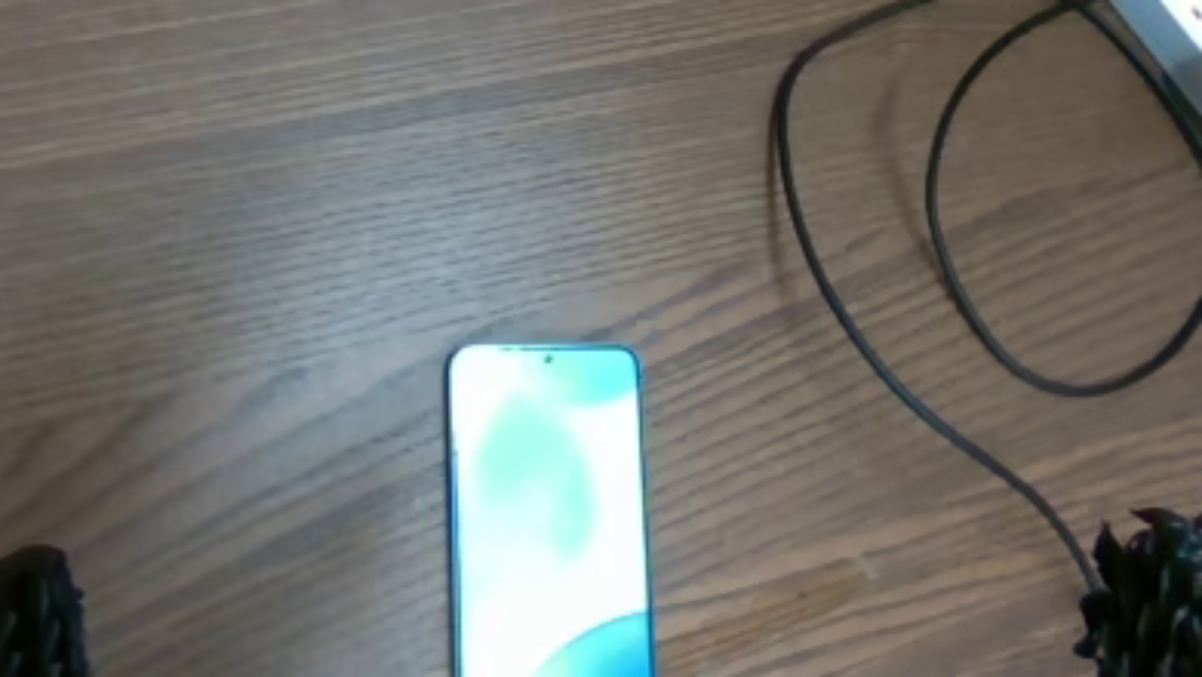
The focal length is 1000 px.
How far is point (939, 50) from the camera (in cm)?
47.4
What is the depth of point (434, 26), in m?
0.403
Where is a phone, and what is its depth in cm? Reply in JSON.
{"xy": [545, 401], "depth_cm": 38.0}
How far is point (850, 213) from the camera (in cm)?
44.4
